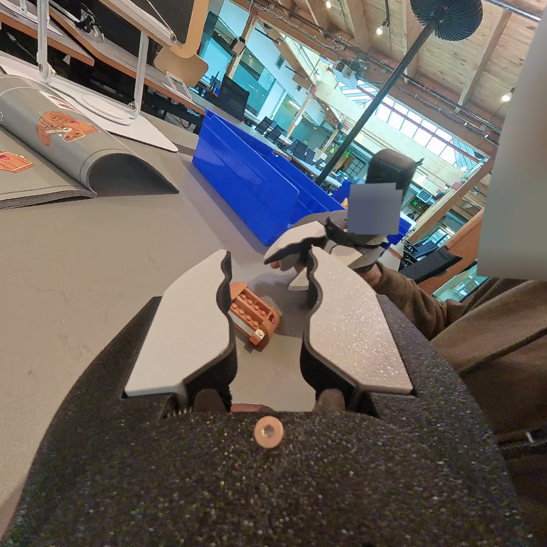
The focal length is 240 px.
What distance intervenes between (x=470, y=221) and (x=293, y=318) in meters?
1.815

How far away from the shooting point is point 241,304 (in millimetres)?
213

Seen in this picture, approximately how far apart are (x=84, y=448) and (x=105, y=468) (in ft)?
0.034

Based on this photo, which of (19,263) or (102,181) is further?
(102,181)

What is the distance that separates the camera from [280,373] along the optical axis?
0.689 feet

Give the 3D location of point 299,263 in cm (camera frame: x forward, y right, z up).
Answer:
(30.7, 3.2, 1.3)

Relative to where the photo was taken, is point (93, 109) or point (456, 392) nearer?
point (456, 392)

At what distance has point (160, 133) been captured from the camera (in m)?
0.501

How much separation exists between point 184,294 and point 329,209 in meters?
0.479

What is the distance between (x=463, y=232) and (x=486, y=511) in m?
1.915

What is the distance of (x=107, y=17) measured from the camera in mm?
1647

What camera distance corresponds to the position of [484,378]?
22.1 centimetres

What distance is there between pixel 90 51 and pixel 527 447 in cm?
211.8

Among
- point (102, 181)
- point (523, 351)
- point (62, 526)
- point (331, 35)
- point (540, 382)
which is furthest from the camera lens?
point (331, 35)

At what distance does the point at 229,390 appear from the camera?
16.8 cm

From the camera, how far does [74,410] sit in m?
0.057

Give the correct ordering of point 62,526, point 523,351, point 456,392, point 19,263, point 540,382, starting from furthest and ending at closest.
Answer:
point 523,351, point 540,382, point 19,263, point 456,392, point 62,526

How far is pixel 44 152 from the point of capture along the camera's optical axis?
0.217 meters

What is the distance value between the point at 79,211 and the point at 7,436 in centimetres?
18.0

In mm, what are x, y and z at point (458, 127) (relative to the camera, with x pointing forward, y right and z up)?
(4728, 3656, 2895)

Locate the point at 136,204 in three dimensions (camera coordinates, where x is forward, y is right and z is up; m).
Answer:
(0.270, -0.156, 0.079)

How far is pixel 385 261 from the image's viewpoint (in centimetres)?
133.2

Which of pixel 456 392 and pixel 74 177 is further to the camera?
pixel 74 177
